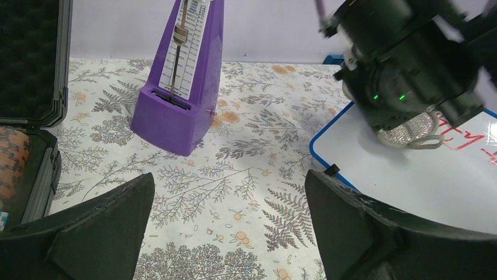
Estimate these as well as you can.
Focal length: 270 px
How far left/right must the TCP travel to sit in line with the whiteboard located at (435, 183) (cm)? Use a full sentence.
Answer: Compared with the fingertips, the whiteboard located at (435, 183) sits off to the side by 27.4 cm right.
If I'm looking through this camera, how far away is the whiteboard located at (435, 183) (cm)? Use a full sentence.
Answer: The distance between the lens and the whiteboard located at (435, 183) is 35.8 cm.
